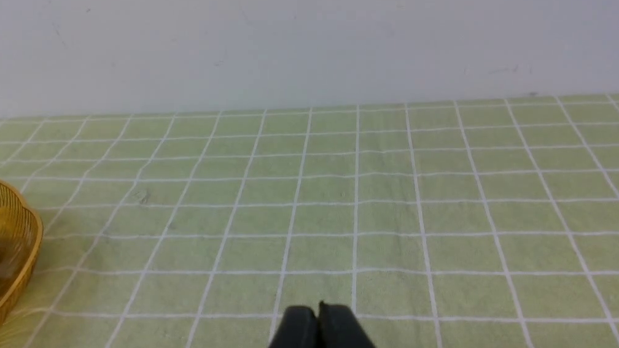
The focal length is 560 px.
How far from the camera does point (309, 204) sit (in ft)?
1.380

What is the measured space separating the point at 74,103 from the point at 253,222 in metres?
0.329

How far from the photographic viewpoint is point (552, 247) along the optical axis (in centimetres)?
36.2

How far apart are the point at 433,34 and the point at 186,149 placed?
0.257 m

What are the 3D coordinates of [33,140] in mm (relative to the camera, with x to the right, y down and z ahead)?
(-274, -33, 553)

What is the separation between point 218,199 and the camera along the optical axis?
0.435 metres

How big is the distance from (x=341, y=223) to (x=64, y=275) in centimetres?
19.3

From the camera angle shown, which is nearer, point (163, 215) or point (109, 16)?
point (163, 215)

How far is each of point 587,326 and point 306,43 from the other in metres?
0.364

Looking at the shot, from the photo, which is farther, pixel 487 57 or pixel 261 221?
pixel 487 57

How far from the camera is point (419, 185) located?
0.432m

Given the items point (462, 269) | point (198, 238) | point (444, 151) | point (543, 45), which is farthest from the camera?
point (543, 45)

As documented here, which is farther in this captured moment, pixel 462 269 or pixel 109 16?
pixel 109 16

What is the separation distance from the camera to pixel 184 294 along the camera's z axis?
0.347 m

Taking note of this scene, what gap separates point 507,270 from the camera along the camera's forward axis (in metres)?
0.345

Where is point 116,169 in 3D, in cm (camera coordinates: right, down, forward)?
(-17.0, -0.4, 49.0)

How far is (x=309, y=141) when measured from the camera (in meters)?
0.507

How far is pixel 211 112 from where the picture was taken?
0.584m

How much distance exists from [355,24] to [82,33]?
10.94 inches

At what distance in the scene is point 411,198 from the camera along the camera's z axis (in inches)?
16.47

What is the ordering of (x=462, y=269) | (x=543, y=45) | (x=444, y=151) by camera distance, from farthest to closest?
1. (x=543, y=45)
2. (x=444, y=151)
3. (x=462, y=269)

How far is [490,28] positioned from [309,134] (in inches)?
7.68

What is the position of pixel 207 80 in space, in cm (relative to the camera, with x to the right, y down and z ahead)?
(-10.7, -9.9, 58.9)
